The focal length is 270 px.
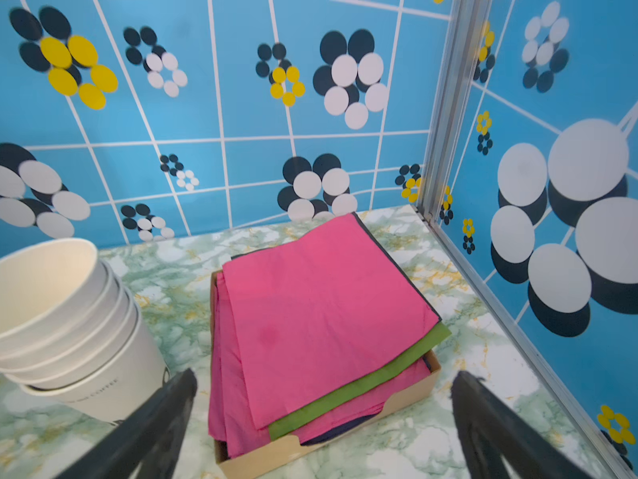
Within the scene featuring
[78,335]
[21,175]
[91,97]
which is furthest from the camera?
[21,175]

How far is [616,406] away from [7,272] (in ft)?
1.836

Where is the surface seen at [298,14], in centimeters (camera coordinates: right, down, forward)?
(-3.0, -29.6, 36.8)

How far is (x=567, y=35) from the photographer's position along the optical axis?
0.273m

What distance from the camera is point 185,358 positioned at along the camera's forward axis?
33.4cm

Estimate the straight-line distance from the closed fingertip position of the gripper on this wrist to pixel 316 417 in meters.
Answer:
0.177

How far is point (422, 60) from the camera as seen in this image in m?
0.418

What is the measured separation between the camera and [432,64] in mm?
424

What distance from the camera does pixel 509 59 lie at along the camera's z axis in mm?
346

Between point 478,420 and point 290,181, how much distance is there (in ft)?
1.550

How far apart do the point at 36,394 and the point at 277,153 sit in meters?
0.400

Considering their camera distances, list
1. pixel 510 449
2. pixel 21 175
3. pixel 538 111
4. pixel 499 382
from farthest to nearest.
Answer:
pixel 21 175 > pixel 538 111 > pixel 499 382 > pixel 510 449

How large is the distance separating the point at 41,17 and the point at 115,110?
114mm

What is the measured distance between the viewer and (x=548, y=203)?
12.66 inches

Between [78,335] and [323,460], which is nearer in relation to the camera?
[78,335]

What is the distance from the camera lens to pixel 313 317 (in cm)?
30.8

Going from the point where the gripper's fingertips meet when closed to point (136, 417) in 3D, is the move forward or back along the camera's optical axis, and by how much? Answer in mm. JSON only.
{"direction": "back", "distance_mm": 27}

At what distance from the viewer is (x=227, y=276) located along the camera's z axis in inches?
13.79

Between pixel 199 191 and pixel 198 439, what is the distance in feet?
1.213

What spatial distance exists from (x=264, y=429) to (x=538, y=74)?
1.526ft

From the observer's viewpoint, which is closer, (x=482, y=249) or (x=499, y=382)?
(x=499, y=382)

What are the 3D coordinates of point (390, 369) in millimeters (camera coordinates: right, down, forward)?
(71, 119, 265)

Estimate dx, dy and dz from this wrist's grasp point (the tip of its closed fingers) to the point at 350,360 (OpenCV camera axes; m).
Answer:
(0.032, 0.065, 0.173)

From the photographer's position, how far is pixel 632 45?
0.223 m

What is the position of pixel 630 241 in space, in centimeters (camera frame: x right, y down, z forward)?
(29.2, 0.1, 24.6)

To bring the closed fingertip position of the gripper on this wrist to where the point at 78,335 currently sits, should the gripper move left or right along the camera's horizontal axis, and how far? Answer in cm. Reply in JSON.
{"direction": "left", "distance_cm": 16.5}

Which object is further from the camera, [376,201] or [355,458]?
[376,201]
